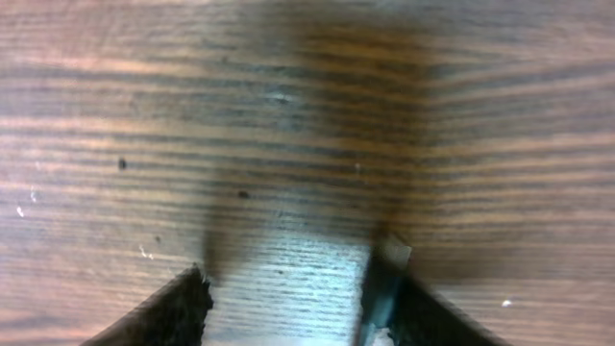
**Quick one: depth of pixel (488, 80)?
A) 7.2 centimeters
B) 14.2 centimeters**
A)

**How far away from the viewer does pixel (538, 234) sit?
A) 8.5 centimeters
B) 13.9 centimeters**
A)

**Is the camera more than 5 centimeters away from pixel (349, 152)?
A) No
B) Yes**
B)

**How far is pixel (291, 149) from me, looking through this camera?
A) 4.5 centimeters
B) 8.4 centimeters**
B)

